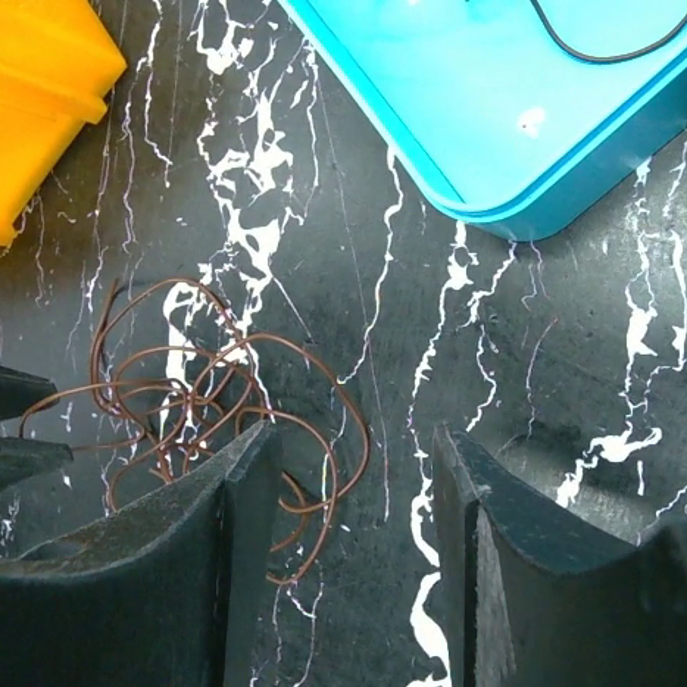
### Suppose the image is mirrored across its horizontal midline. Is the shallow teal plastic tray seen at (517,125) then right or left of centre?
right

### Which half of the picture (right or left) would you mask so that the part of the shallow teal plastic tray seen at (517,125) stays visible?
left

